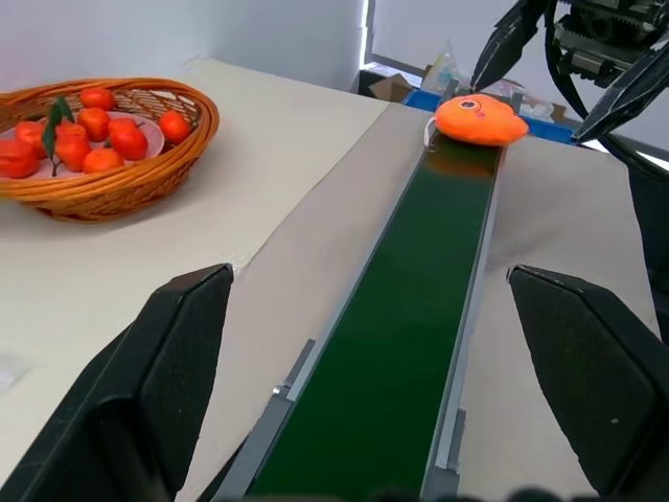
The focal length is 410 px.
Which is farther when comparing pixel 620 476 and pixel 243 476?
pixel 243 476

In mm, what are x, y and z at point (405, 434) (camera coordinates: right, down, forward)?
(35, 91, 205)

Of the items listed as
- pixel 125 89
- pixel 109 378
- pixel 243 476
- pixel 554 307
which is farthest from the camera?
pixel 125 89

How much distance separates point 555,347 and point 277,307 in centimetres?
28.5

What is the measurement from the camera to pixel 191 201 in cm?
44.6

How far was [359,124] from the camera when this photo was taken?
1.996ft

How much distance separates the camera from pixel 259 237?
0.414m

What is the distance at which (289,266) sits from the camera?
38.9 centimetres

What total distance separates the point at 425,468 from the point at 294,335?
0.161 m

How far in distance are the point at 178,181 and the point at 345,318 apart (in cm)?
28.4

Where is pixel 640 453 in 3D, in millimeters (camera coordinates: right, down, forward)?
(47, 30, 62)

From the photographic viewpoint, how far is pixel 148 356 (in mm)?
63

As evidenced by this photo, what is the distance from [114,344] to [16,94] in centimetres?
55.7

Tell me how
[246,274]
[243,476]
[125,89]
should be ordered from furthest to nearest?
[125,89]
[246,274]
[243,476]

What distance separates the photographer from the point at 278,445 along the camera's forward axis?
0.197m

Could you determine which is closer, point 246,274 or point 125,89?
point 246,274

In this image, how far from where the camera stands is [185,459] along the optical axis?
7.3 centimetres

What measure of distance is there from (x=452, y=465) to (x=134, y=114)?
0.517 meters

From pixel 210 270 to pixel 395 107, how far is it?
0.632 metres

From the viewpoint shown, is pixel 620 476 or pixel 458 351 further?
pixel 458 351

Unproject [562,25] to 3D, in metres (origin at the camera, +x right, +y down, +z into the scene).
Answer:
(0.130, -0.130, 0.231)

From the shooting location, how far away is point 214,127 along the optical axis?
437 millimetres

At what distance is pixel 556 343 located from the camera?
83mm
